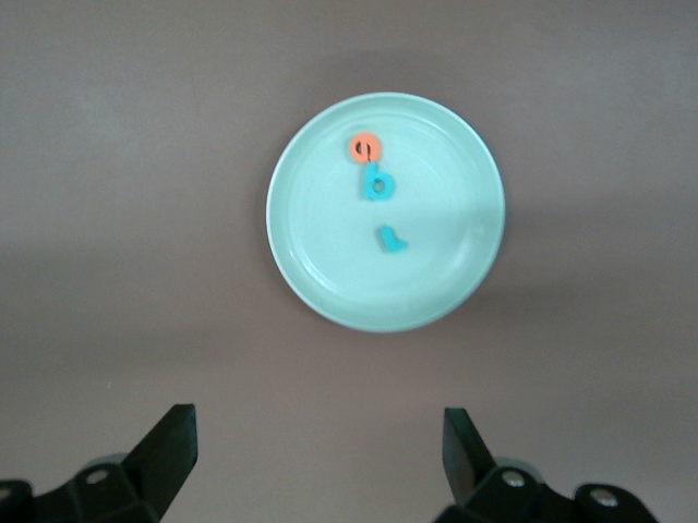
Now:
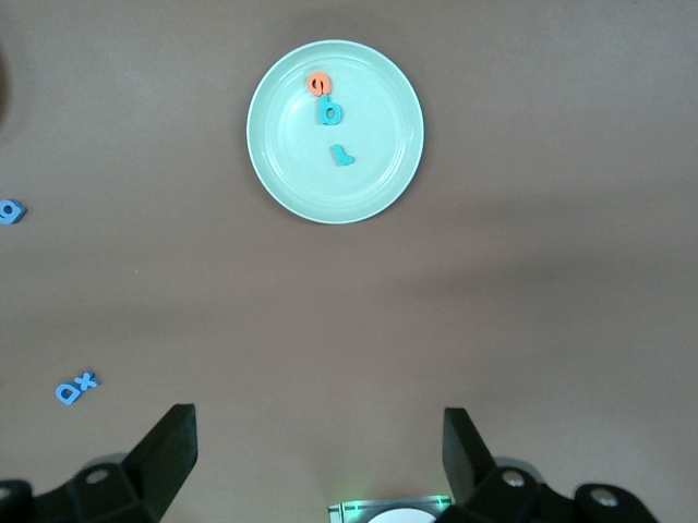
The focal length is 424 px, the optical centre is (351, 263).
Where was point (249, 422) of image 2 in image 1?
out of view
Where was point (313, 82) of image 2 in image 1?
[357, 145]
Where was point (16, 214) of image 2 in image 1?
out of view
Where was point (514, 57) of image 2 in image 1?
[617, 118]
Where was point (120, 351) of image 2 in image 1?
hidden
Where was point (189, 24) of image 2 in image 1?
[192, 67]
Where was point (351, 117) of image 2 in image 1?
[406, 191]
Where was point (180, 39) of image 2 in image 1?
[180, 87]
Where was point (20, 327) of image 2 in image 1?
out of view
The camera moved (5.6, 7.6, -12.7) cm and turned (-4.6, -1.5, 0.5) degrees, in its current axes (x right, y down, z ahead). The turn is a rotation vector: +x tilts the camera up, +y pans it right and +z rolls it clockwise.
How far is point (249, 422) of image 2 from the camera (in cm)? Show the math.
Match in image 1: out of view, so can't triangulate
Depth ≈ 62.1 cm
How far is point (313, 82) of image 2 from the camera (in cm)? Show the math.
Match in image 1: (357, 145)
Lens distortion: small
With the camera's turn undone = (357, 145) rotated by (4.6, 1.5, -0.5) degrees = (367, 107)
Parallax in x = 367 − 313 = 54 px
Pixels from centre = 367 − 351 = 16 px
Depth = (focal length × move right − pixels from centre × move ahead) ÷ parallax = (424 × 5.6 − 16 × (-12.7)) ÷ 54 = (2374.4 − (-203.2)) ÷ 54 = 2577.6 ÷ 54 = 47.7 cm
